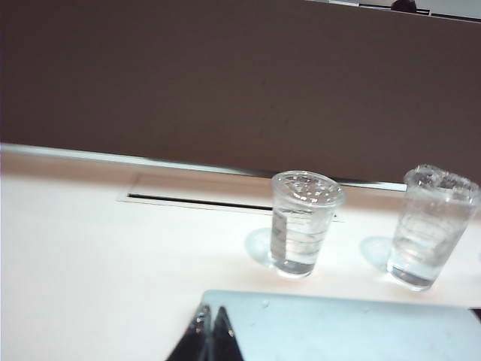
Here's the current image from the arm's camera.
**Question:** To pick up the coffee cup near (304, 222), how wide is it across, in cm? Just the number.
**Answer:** 7.2

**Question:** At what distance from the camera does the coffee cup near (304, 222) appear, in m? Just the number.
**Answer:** 0.417

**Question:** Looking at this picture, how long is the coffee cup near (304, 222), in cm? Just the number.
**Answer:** 14.1

